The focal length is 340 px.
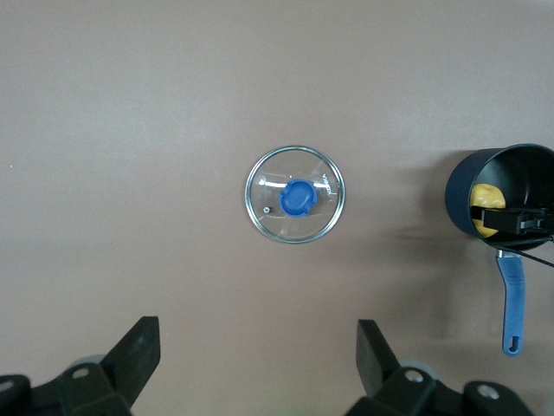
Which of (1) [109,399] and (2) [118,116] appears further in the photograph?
(2) [118,116]

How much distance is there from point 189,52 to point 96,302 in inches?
18.57

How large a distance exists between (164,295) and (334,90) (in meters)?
0.47

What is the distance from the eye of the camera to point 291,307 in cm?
62.0

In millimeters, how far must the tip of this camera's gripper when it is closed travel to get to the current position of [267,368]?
529

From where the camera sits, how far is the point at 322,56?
558 millimetres

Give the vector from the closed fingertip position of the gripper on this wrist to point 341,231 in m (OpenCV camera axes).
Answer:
(0.121, -0.026, 0.439)

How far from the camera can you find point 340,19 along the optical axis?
0.55 m

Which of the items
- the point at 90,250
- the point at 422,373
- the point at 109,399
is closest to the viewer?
the point at 109,399

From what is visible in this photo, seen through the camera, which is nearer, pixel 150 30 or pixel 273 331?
pixel 150 30

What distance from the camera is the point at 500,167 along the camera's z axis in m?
0.58

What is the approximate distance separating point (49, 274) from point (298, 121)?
1.706 ft

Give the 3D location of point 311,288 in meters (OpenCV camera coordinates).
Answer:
(0.058, 0.140, 0.616)

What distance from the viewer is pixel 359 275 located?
2.019 feet

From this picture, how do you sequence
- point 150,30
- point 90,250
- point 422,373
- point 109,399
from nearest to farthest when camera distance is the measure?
point 109,399 < point 422,373 < point 150,30 < point 90,250

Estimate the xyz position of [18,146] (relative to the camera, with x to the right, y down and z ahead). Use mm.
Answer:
(-444, -110, 565)

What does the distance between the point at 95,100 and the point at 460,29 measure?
2.048ft

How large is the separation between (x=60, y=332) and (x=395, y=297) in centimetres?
62.5

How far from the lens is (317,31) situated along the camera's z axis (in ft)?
1.81

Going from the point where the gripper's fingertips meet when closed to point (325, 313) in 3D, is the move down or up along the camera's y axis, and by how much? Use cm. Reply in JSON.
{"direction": "down", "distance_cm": 12.7}

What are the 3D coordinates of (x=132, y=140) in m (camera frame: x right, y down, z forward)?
(-0.250, -0.121, 0.569)

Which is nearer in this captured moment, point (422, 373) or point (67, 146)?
point (422, 373)

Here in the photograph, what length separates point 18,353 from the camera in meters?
0.62

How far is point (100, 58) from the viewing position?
1.798 ft

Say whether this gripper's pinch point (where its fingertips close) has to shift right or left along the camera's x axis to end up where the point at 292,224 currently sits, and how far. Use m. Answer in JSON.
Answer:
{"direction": "right", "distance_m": 0.032}

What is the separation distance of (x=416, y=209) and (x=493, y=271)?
0.637ft

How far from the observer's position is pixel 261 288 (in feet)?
2.01
